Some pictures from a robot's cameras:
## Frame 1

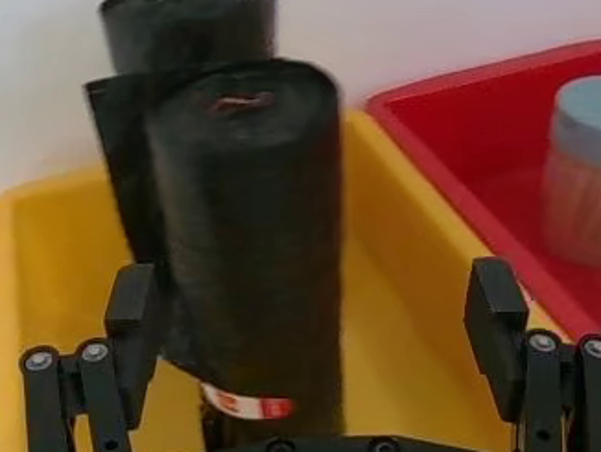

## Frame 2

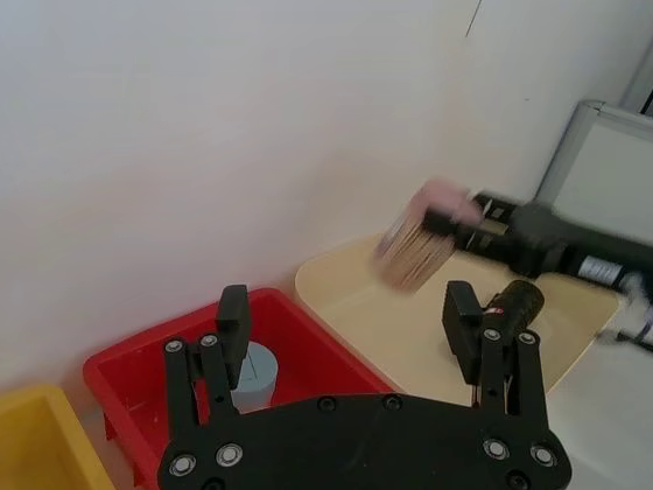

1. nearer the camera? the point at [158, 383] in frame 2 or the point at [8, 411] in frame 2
the point at [8, 411] in frame 2
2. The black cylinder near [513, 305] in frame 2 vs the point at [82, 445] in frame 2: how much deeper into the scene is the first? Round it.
about 25 centimeters
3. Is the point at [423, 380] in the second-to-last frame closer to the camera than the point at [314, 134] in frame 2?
yes
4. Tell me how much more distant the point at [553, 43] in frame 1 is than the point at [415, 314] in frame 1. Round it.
about 8 centimeters
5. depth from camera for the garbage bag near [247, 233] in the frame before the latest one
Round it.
about 17 centimeters
